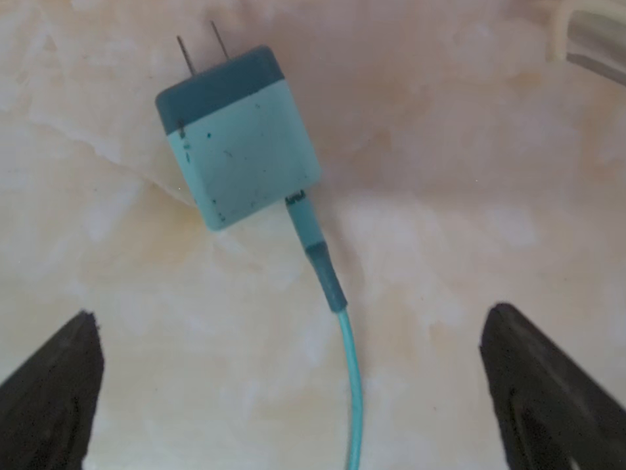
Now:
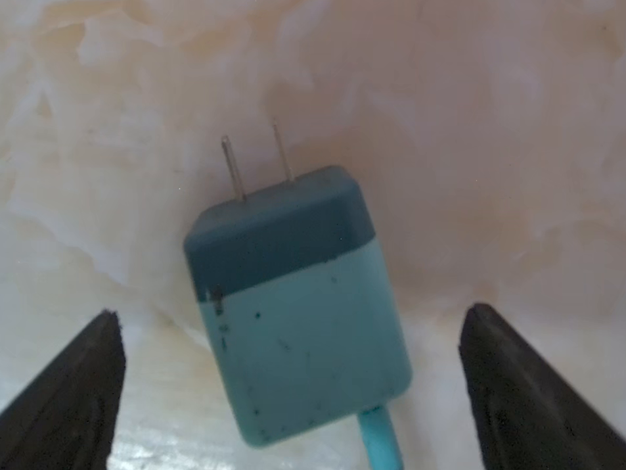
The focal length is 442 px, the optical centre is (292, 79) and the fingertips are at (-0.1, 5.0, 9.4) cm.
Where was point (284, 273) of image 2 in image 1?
[224, 104]
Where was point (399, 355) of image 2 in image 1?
[308, 153]
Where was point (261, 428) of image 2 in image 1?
[218, 212]
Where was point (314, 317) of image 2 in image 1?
[248, 132]
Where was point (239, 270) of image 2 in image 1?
[193, 107]
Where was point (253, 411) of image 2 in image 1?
[212, 201]
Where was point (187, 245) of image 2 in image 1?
[157, 100]
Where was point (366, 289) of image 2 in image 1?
[280, 110]
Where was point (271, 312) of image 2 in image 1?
[218, 132]
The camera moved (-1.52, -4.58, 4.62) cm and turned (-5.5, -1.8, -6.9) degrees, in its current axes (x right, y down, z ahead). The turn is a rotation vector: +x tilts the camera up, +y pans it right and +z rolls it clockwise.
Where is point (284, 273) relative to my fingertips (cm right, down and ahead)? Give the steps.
Match in image 1: (224, 104)
Lens distortion: small
Corrected for the turn = (224, 104) rotated by (5.5, 1.8, 6.9) degrees = (238, 54)
Disparity in y = 54 - 273 = -219 px
Pixels from centre = 54 - 79 = -25 px
Depth = (focal length · move down - pixels from centre · move ahead) / disparity = (442 · (-4.58) - (-25) · 4.62) / (-219) = (-2024.36 - (-115.5)) / (-219) = -1908.86 / (-219) = 8.7 cm
Right of the camera ≈ -0.1 cm
Down from the camera ≈ 3.6 cm
Offset = (right, down, depth) - fingertips = (-0.1, 3.6, 8.7) - (-0.1, 5.0, 9.4) = (0.0, -1.4, -0.7) cm
Would the fingertips close on that exact spot? maybe
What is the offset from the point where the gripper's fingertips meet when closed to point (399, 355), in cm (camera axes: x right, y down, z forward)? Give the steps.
Match in image 1: (308, 153)
Lens distortion: small
Corrected for the turn = (308, 153) rotated by (5.5, 1.8, 6.9) degrees = (315, 112)
Disparity in y = 112 - 355 = -243 px
Pixels from centre = 112 - 79 = 33 px
Depth = (focal length · move down - pixels from centre · move ahead) / disparity = (442 · (-4.58) - 33 · 4.62) / (-243) = (-2024.36 - 152.46) / (-243) = -2176.82 / (-243) = 9.0 cm
Right of the camera ≈ 2.2 cm
Down from the camera ≈ 5.2 cm
Offset = (right, down, depth) - fingertips = (2.2, 5.2, 9.0) - (-0.1, 5.0, 9.4) = (2.3, 0.2, -0.4) cm
Would the fingertips close on that exact spot? maybe
